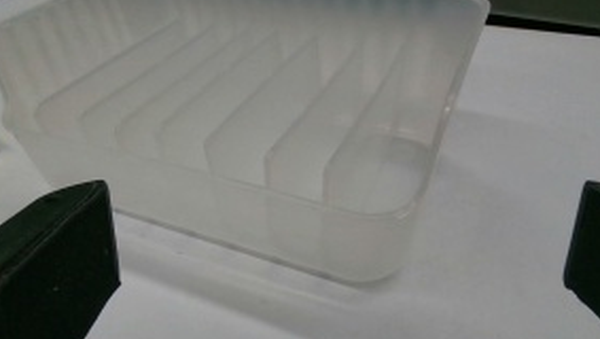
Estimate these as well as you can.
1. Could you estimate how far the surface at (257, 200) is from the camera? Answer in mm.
About 190mm
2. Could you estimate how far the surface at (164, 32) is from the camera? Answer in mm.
About 299mm
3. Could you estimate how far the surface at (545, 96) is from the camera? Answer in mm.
About 329mm
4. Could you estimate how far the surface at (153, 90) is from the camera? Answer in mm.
About 250mm
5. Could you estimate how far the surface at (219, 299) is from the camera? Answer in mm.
About 208mm
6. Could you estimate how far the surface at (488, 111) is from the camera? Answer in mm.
About 318mm
